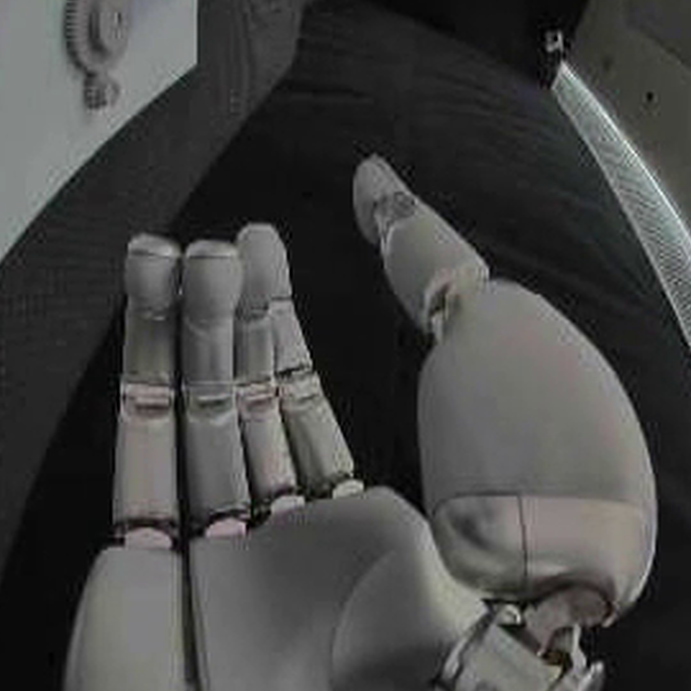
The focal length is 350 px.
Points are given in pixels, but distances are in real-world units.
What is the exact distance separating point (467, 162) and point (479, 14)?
168.2cm

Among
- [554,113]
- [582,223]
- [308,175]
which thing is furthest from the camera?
[554,113]

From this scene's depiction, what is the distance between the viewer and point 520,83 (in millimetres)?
2036

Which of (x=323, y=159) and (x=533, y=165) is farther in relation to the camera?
(x=533, y=165)

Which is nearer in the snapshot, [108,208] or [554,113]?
[108,208]

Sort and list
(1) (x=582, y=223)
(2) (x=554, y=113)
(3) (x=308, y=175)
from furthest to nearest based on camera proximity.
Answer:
(2) (x=554, y=113) > (1) (x=582, y=223) > (3) (x=308, y=175)

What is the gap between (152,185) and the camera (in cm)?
31.0

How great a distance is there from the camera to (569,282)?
3.477 feet

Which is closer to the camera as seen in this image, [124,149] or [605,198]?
[124,149]

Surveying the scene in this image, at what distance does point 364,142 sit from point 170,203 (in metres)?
0.957

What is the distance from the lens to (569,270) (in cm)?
109.7

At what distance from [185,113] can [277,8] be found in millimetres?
305

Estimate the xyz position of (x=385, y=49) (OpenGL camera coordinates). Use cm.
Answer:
(21.4, 133.4, -163.6)

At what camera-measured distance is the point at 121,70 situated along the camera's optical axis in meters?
0.199

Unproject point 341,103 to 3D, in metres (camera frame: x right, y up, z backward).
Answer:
(-0.022, 0.780, -1.245)

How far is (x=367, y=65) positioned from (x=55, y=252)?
1700mm

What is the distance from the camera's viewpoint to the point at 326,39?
1.525 meters

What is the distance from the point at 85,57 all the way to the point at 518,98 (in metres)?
2.433

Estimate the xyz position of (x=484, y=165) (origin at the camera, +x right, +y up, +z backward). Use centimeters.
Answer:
(59.3, 60.7, -129.5)

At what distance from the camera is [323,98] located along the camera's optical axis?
4.045 ft

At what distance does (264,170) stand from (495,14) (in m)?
2.335

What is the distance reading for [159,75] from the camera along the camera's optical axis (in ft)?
0.821

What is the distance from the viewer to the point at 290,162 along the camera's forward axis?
1.008 m
